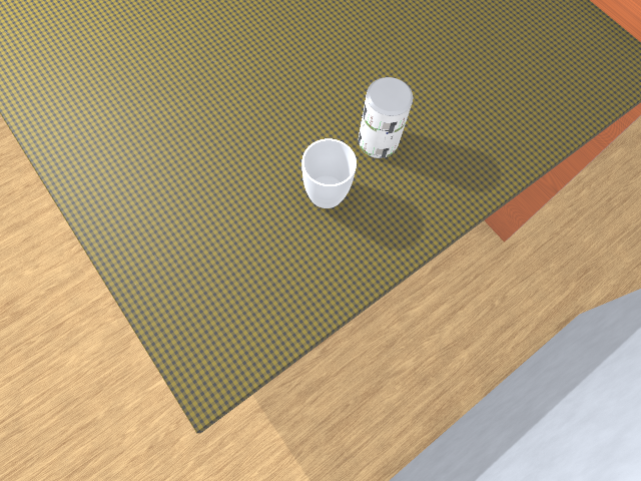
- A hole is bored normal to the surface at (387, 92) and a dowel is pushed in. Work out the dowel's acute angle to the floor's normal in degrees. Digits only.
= 0
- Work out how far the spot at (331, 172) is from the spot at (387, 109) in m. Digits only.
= 0.136
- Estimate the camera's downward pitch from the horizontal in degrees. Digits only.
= 69
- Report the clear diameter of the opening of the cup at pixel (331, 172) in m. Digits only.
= 0.071
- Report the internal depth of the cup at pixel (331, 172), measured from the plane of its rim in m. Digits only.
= 0.087
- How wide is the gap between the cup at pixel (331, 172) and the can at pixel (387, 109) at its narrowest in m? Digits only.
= 0.056
